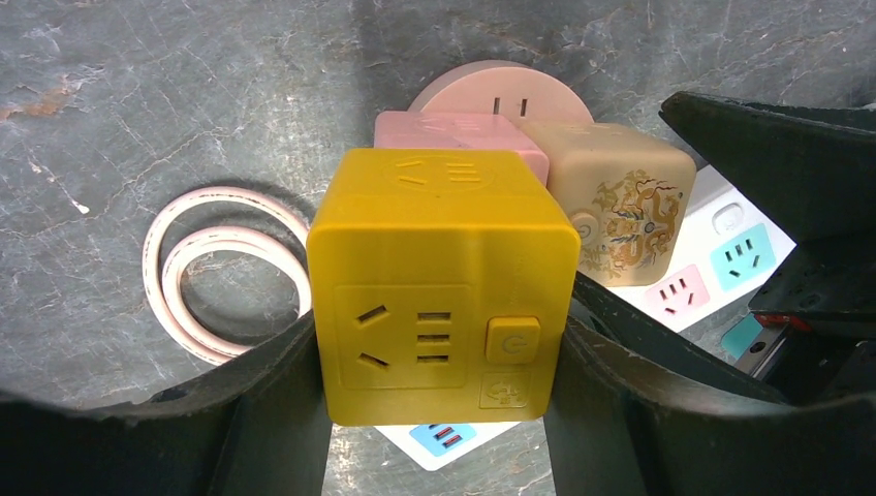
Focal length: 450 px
quick one: in the image, would the yellow cube plug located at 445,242 go down or up to get to the pink block located at 406,129?
=> Up
Would getting the yellow cube plug to the pink block located at 406,129 involve moving it closer to the camera or farther from the camera?
=> Farther
Is the measured width of the yellow cube plug above 8 centimetres? Return a boolean.
=> False
